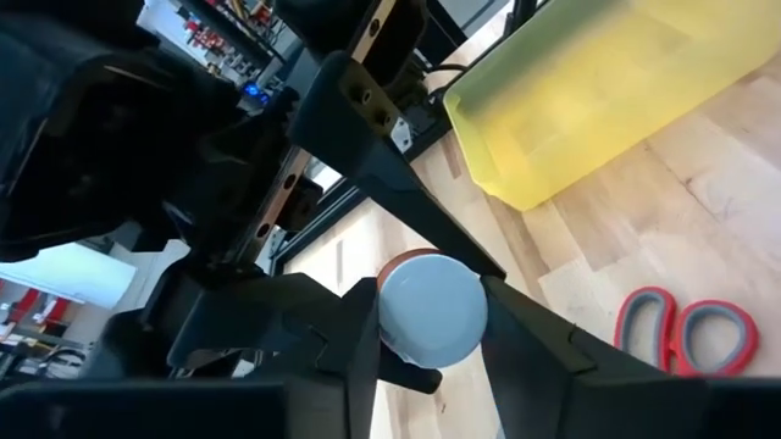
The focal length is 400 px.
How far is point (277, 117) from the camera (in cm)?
13.0
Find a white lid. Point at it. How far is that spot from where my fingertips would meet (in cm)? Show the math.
Where the fingertips would meet: at (430, 292), depth: about 11.0 cm
White lid: at (432, 294), depth: about 9.7 cm
Ahead = object depth - fingertip depth = 9.7 - 11.0 = -1.3 cm
Right of the fingertips: about -0.1 cm
Down from the fingertips: about -0.2 cm
Straight-line distance = sqrt(ahead^2 + right^2 + down^2) = sqrt((-1.3)^2 + (-0.1)^2 + (-0.2)^2) = 1.3 cm
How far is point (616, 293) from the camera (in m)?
0.294
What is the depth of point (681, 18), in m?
0.371
